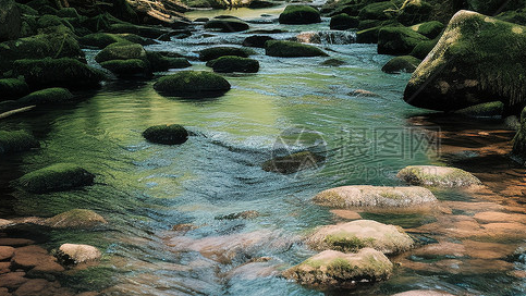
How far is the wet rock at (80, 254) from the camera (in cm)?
360.2
